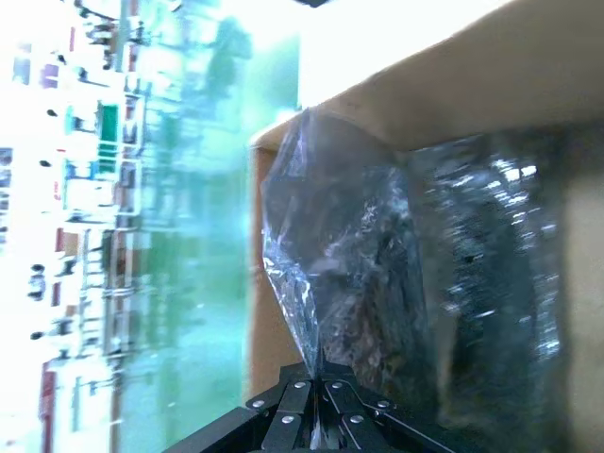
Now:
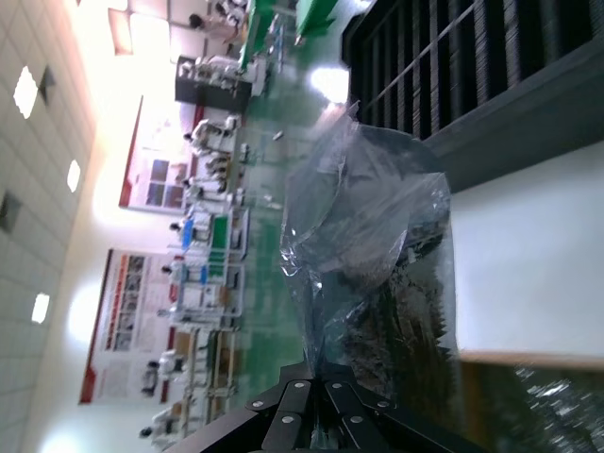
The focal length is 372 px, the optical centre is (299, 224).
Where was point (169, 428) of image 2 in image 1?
[63, 330]
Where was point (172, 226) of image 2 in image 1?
[48, 113]
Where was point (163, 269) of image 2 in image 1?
[41, 163]
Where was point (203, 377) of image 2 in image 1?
[98, 279]
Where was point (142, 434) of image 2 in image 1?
[34, 336]
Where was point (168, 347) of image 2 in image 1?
[56, 249]
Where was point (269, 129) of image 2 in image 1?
[166, 0]
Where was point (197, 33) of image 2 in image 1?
out of view
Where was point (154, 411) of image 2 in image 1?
[45, 315]
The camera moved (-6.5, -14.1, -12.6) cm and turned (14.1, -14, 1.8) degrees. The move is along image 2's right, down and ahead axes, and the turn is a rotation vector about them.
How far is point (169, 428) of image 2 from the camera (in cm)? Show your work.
Same point in image 1: (63, 330)
Lens distortion: small
Without the rotation = (63, 330) rotated by (-14.1, 14, -1.8) degrees = (163, 425)
Parallax in x = 163 − 169 = -6 px, too small to triangulate
Estimated depth ≈ 613.7 cm
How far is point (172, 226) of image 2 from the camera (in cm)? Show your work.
Same point in image 1: (48, 113)
Lens distortion: small
Without the rotation = (48, 113) rotated by (-14.1, 14, -1.8) degrees = (168, 220)
Parallax in y = 220 − 226 = -6 px, too small to triangulate
Estimated depth ≈ 705.1 cm
